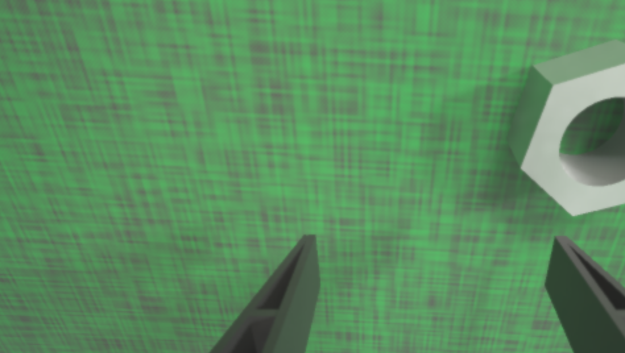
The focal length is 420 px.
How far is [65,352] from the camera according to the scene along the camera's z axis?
0.206 m

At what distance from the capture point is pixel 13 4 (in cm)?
13.5

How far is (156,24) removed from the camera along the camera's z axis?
0.421 feet

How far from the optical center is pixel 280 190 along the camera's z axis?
0.145 metres

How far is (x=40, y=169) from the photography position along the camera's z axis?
0.160 meters

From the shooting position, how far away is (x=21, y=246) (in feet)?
0.588

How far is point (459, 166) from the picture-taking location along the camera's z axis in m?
0.127

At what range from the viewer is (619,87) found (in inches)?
3.45

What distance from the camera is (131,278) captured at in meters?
0.177
